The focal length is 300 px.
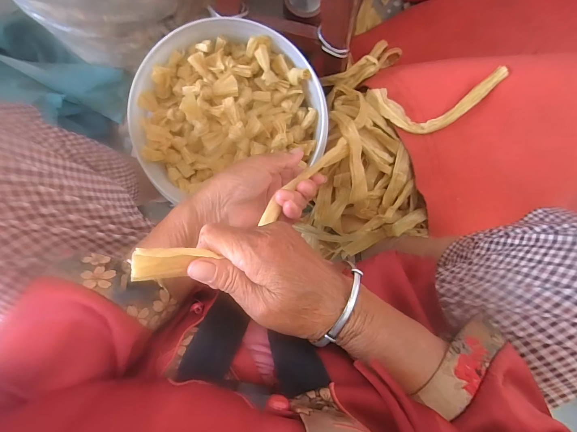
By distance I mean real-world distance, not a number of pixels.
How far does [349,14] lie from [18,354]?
615mm

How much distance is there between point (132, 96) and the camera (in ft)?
1.32

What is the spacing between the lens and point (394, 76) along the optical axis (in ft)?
1.61

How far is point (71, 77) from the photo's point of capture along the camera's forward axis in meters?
0.57

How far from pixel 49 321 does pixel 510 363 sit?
1.106 feet

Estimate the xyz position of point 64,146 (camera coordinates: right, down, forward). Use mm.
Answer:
(-220, -69, 300)

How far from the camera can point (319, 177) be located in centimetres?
34.2

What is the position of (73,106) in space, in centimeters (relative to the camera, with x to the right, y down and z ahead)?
(-41.2, -21.1, 58.4)

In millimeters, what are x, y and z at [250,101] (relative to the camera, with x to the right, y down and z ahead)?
(-54, -162, 430)

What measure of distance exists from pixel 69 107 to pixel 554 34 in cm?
94.0

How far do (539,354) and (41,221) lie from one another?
1.421 ft

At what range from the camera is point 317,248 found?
657 millimetres

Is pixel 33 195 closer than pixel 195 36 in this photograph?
Yes

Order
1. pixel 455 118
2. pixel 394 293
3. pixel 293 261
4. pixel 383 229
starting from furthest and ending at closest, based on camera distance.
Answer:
pixel 383 229
pixel 455 118
pixel 394 293
pixel 293 261

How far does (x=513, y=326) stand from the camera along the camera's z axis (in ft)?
0.89

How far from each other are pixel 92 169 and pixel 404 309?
36.0 cm

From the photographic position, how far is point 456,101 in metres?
0.46

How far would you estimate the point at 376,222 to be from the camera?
1.705ft

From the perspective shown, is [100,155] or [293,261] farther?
[100,155]

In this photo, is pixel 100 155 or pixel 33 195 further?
pixel 100 155

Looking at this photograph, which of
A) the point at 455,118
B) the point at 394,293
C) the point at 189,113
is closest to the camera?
the point at 394,293

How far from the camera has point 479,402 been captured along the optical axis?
0.20 metres

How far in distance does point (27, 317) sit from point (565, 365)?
0.41 m
